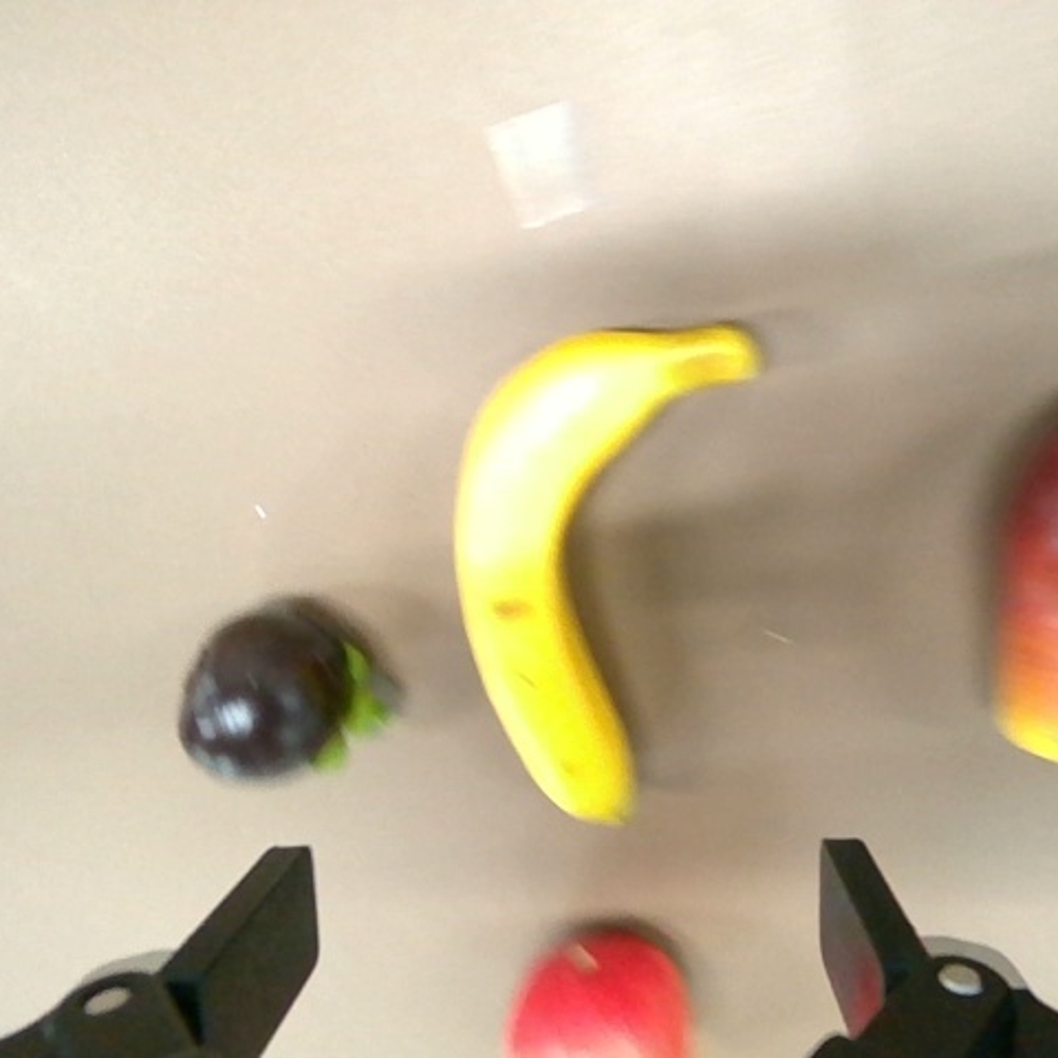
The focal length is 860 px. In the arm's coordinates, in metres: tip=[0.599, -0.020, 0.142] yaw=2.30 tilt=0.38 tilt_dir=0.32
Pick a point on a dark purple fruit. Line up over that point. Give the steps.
Dark purple fruit: at (270, 688)
Going straight down, the gripper lands at: (663, 538)
Offset right in the image: about -0.129 m
Offset up in the image: about -0.042 m
Image right, in the arm's axes = (cos(yaw), sin(yaw)) = (cos(2.30), sin(2.30)) = (-0.666, 0.746)
Image up, in the arm's axes = (-sin(yaw), cos(yaw)) = (-0.746, -0.666)
Move = offset right * image right + offset up * image up = -0.129 * (-0.666, 0.746) + (-0.042) * (-0.746, -0.666) = (0.117, -0.068) m
Target = tip + move = (0.599, -0.020) + (0.117, -0.068) = (0.716, -0.088) m
Distance to move = sqrt(0.117^2 + (-0.068)^2) = 0.135 m
Lined up already (within 0.02 m)? 0.135 >= 0.02, so no
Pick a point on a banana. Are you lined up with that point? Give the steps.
Banana: at (578, 402)
Going straight down, the gripper lands at: (663, 538)
Offset right in the image: about -0.021 m
Offset up in the image: about 0.056 m
Image right, in the arm's axes = (cos(yaw), sin(yaw)) = (cos(2.30), sin(2.30)) = (-0.666, 0.746)
Image up, in the arm's axes = (-sin(yaw), cos(yaw)) = (-0.746, -0.666)
Move = offset right * image right + offset up * image up = -0.021 * (-0.666, 0.746) + 0.056 * (-0.746, -0.666) = (-0.028, -0.053) m
Target = tip + move = (0.599, -0.020) + (-0.028, -0.053) = (0.571, -0.073) m
Distance to move = sqrt((-0.028)^2 + (-0.053)^2) = 0.060 m
Lined up (within 0.02 m)? 0.060 >= 0.02, so no
